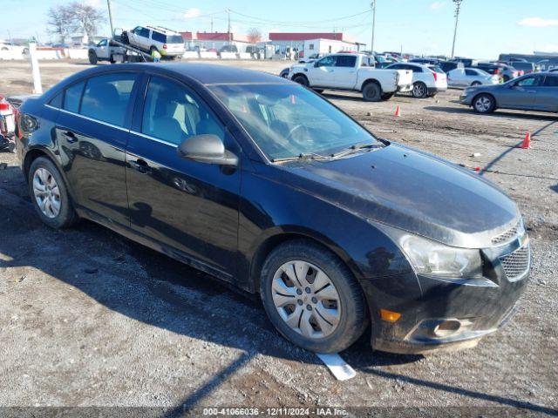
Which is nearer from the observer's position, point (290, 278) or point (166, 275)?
point (290, 278)

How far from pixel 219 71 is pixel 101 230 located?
6.98 feet

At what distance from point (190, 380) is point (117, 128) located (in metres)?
2.20

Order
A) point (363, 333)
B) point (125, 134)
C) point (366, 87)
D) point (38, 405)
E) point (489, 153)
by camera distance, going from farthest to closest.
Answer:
1. point (366, 87)
2. point (489, 153)
3. point (125, 134)
4. point (363, 333)
5. point (38, 405)

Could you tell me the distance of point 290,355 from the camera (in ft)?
9.64

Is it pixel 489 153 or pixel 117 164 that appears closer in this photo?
pixel 117 164

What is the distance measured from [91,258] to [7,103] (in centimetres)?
453

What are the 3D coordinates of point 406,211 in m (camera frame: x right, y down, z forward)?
(0.75, 0.01, 2.68)

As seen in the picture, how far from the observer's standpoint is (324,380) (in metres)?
2.73

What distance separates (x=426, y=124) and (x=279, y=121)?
443 inches

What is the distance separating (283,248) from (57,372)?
5.11 feet

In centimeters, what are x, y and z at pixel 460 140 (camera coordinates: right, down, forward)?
(443, -167, 1106)

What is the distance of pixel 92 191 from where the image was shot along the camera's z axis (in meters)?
4.07

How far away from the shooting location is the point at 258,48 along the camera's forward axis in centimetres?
7806

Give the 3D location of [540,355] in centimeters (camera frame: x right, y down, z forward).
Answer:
(174, 98, 303)

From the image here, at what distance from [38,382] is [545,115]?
64.5ft

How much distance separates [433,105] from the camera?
19266 mm

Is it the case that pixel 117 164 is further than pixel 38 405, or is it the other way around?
pixel 117 164

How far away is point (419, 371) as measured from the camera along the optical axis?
9.36ft

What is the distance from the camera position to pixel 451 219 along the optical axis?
2707mm

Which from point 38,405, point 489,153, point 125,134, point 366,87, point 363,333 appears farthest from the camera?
point 366,87

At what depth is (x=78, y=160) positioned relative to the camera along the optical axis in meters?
4.12

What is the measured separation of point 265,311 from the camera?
128 inches
